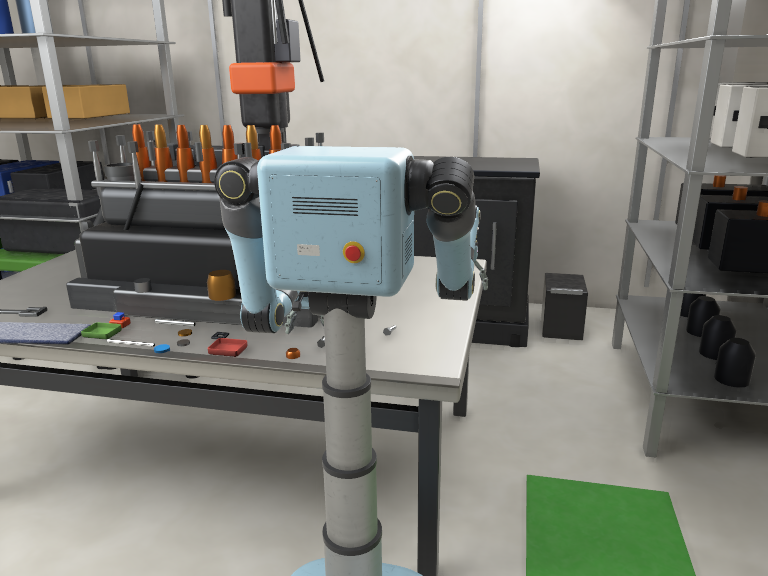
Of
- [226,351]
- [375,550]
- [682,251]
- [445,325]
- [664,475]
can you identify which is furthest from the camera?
[664,475]

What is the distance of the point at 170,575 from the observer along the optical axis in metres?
2.238

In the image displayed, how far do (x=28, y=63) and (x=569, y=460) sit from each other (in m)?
5.144

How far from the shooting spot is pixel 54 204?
3.560m

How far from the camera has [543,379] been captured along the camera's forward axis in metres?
3.604

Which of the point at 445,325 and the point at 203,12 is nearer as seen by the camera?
the point at 445,325

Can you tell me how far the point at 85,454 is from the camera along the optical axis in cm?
295.5

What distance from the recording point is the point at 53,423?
10.563 ft

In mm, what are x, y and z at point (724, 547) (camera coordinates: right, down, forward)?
(1312, 1000, 2333)

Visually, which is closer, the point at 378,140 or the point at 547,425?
the point at 547,425

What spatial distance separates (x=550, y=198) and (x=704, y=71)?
2.155m

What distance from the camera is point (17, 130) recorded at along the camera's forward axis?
340.8 cm

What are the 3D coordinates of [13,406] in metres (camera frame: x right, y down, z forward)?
(-2.073, 0.663, 3.389)

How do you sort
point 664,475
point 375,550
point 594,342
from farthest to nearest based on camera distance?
point 594,342
point 664,475
point 375,550

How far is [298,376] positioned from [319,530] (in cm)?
85.4

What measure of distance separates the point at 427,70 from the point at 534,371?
2.257 metres

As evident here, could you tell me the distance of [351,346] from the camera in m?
1.425

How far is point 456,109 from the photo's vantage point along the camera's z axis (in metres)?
4.400

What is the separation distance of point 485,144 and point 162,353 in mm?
3092

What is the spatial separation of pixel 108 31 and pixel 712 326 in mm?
4747

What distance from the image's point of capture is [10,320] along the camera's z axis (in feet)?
7.716

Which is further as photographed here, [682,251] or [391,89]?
[391,89]

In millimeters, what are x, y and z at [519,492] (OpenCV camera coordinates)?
(593, 895, 2650)
